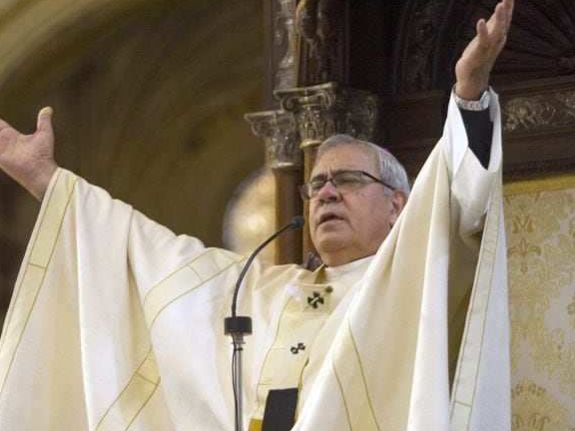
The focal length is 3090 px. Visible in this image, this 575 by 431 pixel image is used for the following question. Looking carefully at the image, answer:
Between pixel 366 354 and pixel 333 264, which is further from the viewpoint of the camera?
pixel 333 264

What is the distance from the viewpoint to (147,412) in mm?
9131

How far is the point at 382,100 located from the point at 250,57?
10.8 meters

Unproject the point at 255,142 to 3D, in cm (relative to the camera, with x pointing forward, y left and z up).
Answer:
(2450, 26, 58)

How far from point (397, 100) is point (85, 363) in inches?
136

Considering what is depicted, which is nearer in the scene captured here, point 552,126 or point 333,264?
point 333,264

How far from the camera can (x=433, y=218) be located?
7.92 meters

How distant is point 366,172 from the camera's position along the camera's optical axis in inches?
371

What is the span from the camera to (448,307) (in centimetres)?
840

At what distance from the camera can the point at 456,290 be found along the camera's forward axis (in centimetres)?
838

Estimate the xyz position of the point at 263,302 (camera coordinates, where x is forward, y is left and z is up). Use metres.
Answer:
(9.67, 0.08, -0.27)

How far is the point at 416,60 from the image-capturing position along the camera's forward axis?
12229 millimetres

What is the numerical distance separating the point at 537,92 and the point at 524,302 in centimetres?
82

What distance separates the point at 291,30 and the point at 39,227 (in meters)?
3.44

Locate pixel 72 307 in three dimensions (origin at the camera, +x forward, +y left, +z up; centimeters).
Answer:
(940, 65, -28)

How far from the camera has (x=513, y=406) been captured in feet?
37.4

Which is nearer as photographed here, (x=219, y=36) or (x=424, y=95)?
(x=424, y=95)

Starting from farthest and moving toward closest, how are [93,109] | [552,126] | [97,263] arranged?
1. [93,109]
2. [552,126]
3. [97,263]

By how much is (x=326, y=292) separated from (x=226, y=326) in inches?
69.5

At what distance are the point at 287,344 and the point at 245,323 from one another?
4.81ft

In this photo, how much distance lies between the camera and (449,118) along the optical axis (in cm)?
806

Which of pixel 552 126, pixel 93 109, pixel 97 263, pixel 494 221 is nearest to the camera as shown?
pixel 494 221

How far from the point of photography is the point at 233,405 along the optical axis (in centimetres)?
896
